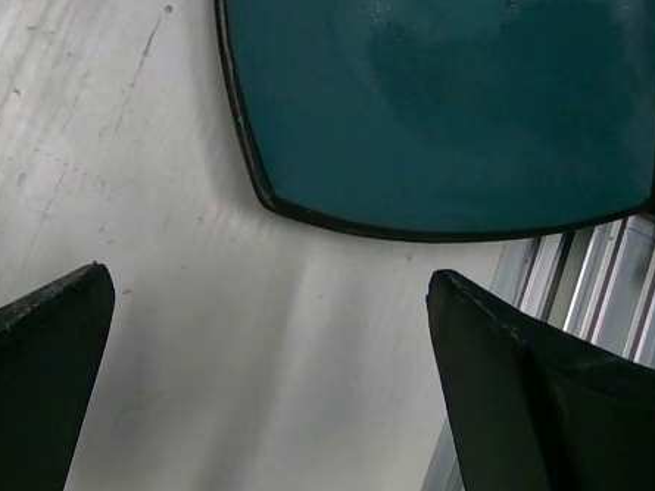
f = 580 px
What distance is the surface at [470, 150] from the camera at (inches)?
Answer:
8.2 in
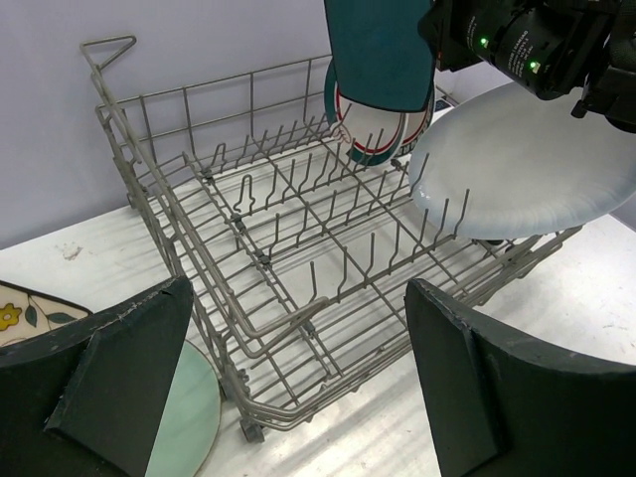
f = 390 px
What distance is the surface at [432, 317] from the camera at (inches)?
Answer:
4.5 in
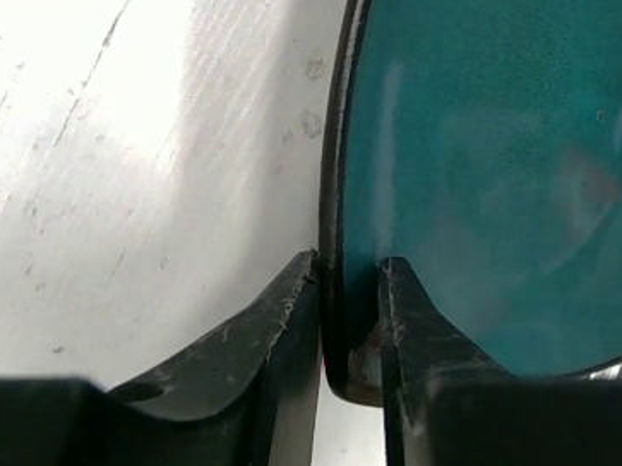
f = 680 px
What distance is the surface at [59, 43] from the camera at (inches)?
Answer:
6.2 in
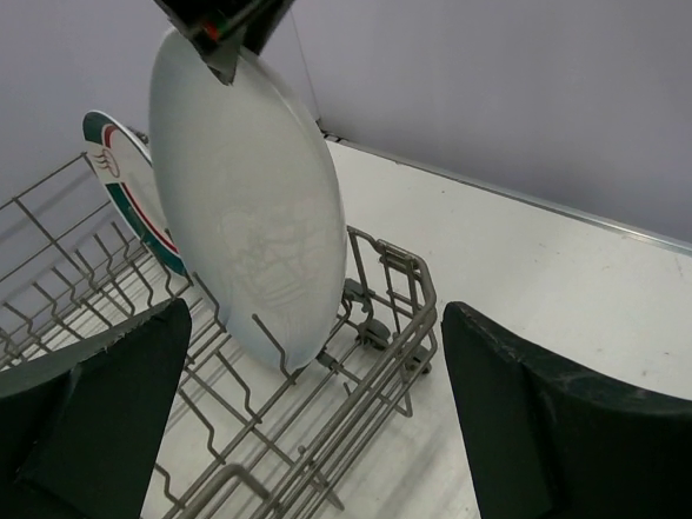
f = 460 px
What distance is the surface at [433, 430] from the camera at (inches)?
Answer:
15.7 in
